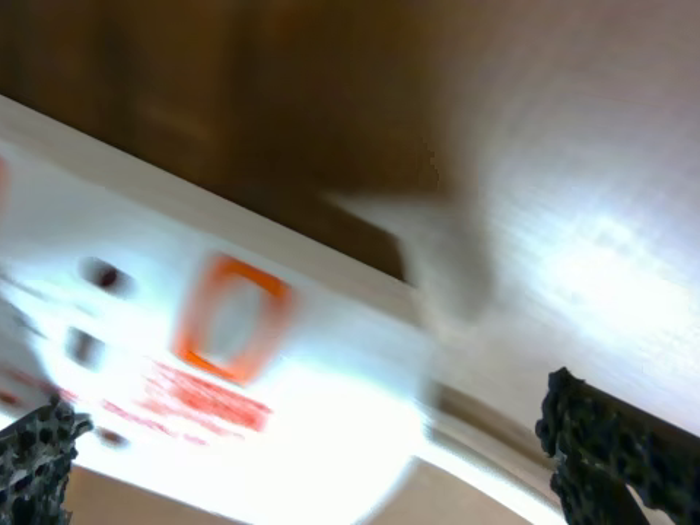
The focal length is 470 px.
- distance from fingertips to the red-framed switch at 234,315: 1 inch
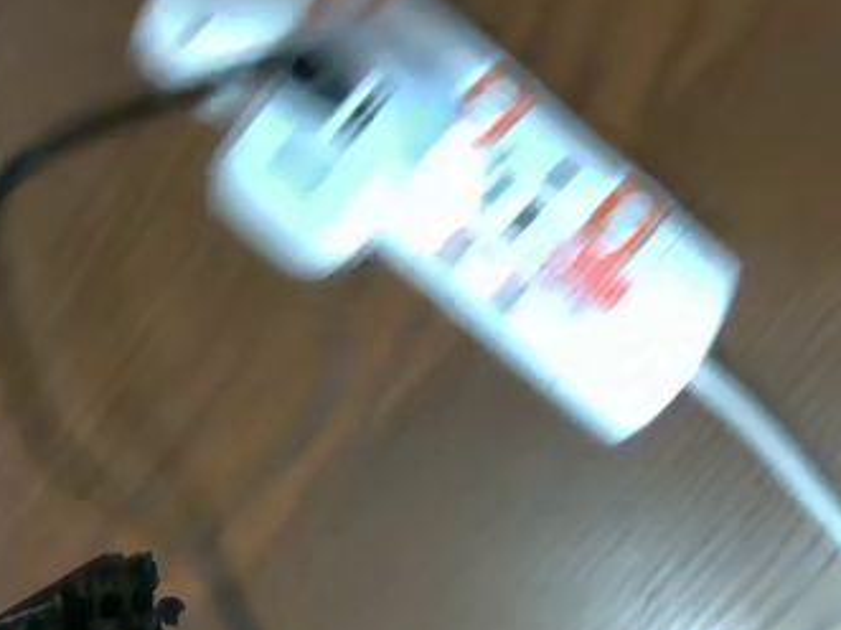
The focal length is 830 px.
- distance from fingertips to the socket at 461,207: 7 inches
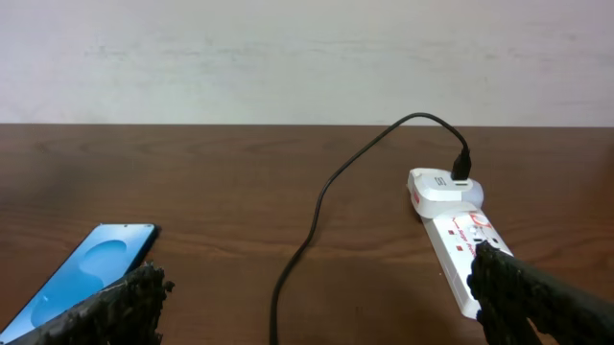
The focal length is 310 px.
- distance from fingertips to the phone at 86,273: 12 inches
